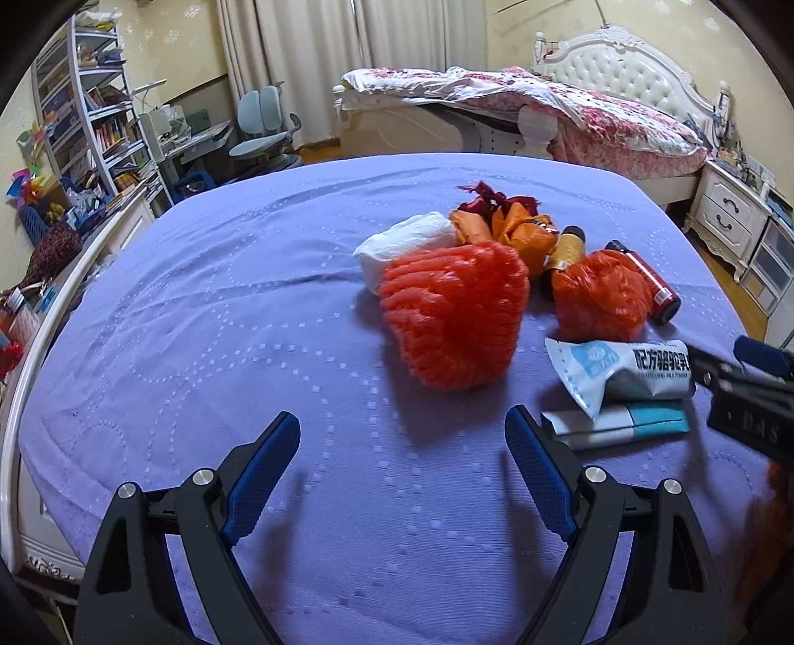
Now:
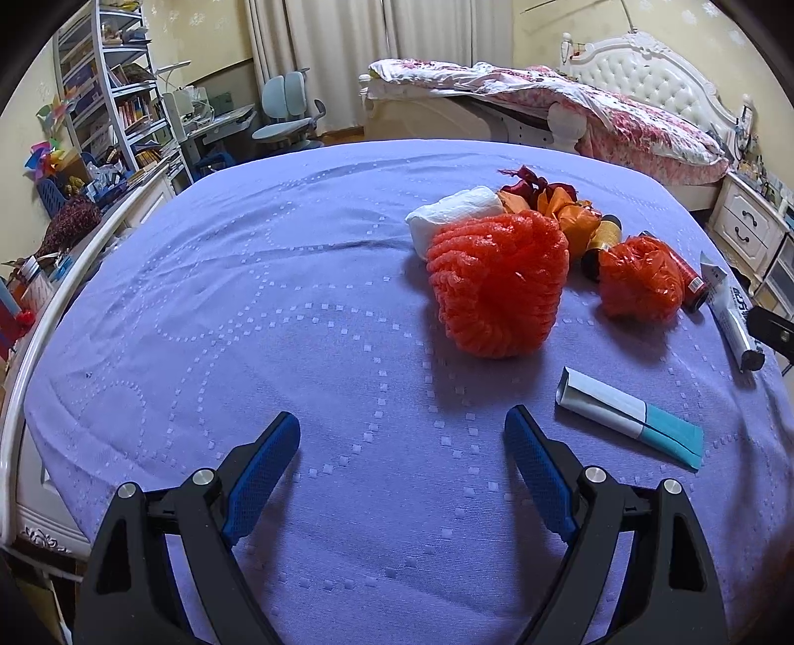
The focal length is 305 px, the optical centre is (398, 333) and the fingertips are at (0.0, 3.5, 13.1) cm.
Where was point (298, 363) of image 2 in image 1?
[253, 406]
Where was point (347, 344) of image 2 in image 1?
[297, 385]
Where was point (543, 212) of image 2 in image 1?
[499, 234]
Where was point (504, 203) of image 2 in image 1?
[458, 225]
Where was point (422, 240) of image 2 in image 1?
[372, 275]
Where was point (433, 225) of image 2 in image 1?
[380, 262]
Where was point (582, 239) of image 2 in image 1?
[537, 260]
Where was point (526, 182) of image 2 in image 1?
[483, 198]
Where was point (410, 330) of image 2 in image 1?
[357, 368]
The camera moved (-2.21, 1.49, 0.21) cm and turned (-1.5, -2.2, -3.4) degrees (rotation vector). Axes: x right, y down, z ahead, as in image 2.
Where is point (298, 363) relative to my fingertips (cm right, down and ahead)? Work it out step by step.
Same point in image 1: (253, 406)
Lens distortion: too large to triangulate
Estimated depth ≈ 14.5 cm
Right of the camera ≈ -4.9 cm
Down from the camera ≈ 1.5 cm
From the fingertips = (right, down, depth) - fingertips = (-4.9, 1.5, 14.5) - (0.0, 3.5, 13.1) = (-4.9, -2.0, 1.4) cm
Would the fingertips close on that exact spot? no
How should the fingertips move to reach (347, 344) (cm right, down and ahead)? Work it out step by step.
Same point in image 1: (297, 385)
Lens distortion: too large to triangulate
Estimated depth ≈ 15.0 cm
Right of the camera = (x - centre x) × depth / focal length = (347 - 398) × 15.0 / 305 = -2.5 cm
Down from the camera = (y - centre y) × depth / focal length = (344 - 333) × 15.0 / 305 = 0.5 cm
From the fingertips = (right, down, depth) - fingertips = (-2.5, 0.5, 15.0) - (0.0, 3.5, 13.1) = (-2.5, -3.0, 1.9) cm
Would the fingertips close on that exact spot? no
